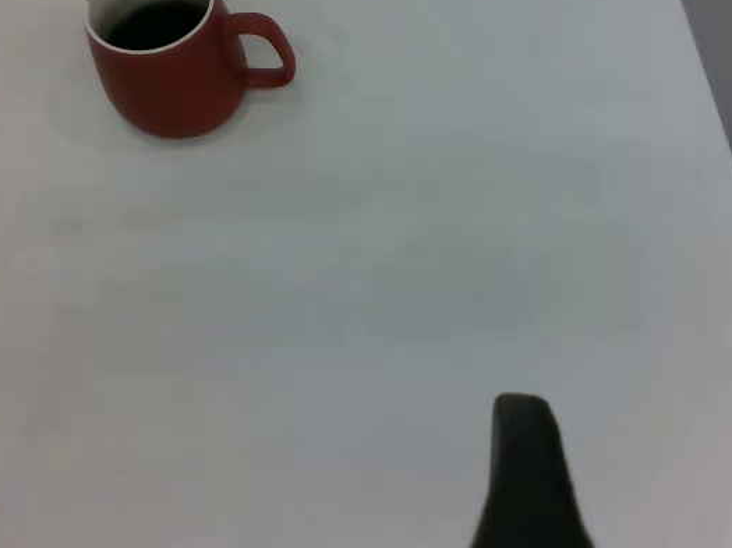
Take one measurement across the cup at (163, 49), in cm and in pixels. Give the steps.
Physical size ≈ 9.5 cm
Endpoints: (103, 86), (228, 10)
Size in pixels = √((228 − 103)² + (86 − 10)²) = 146 px
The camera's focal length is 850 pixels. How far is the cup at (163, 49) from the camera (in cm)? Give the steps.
Depth = focal length × physical size ÷ size in pixels = 850 × 9.5 ÷ 146 = 55.3 cm
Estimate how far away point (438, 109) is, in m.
0.582
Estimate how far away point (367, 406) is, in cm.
48.1
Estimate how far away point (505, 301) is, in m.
0.512
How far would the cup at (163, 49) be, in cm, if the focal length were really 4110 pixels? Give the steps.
Depth = focal length × physical size ÷ size in pixels = 4110 × 9.5 ÷ 146 = 267.4 cm
